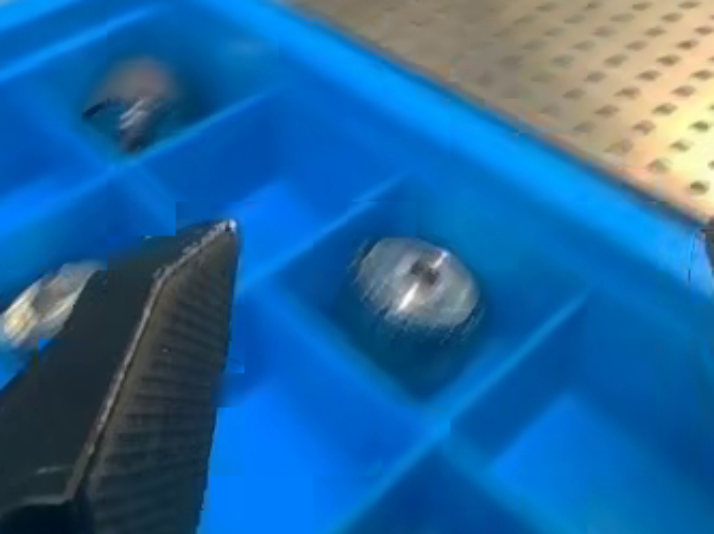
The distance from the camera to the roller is 21 cm.
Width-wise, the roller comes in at 3 cm.
